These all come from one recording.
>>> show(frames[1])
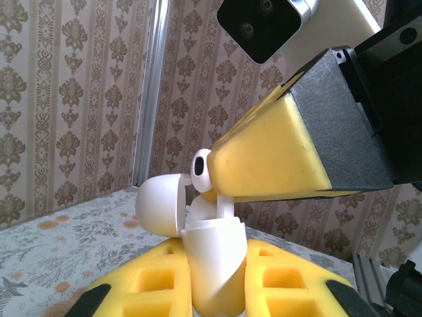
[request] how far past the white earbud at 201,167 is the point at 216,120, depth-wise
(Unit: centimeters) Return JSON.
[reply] {"answer_cm": 72.4}
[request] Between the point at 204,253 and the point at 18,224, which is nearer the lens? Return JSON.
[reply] {"answer": "point at 204,253"}
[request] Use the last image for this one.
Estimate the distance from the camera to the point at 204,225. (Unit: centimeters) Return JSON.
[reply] {"answer_cm": 7.4}
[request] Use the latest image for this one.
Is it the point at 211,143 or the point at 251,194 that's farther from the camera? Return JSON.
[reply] {"answer": "point at 211,143"}
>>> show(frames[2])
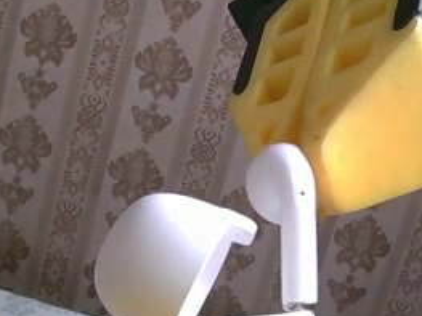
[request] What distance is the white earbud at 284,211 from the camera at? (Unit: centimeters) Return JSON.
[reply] {"answer_cm": 10.7}
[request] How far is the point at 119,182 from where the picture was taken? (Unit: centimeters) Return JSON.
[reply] {"answer_cm": 76.0}
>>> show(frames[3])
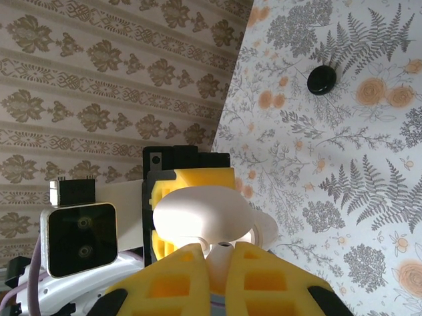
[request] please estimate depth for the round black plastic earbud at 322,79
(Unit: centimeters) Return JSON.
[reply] {"answer_cm": 42.1}
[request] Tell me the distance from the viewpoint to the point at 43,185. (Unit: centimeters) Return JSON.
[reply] {"answer_cm": 61.1}
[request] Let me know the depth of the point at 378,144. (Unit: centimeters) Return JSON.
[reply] {"answer_cm": 35.8}
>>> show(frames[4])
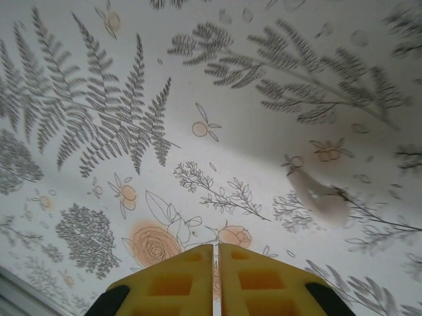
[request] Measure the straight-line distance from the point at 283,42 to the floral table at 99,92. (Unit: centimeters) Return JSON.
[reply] {"answer_cm": 10.7}
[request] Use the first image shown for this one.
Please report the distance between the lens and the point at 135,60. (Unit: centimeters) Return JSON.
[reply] {"answer_cm": 80.9}
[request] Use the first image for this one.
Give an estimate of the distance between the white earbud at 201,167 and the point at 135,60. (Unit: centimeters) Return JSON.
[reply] {"answer_cm": 81.9}
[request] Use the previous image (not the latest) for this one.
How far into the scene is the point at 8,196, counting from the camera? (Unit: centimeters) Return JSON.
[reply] {"answer_cm": 58.4}
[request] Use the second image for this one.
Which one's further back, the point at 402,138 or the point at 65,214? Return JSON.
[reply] {"answer": "point at 65,214"}
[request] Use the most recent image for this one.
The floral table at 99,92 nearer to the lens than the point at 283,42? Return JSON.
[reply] {"answer": false}
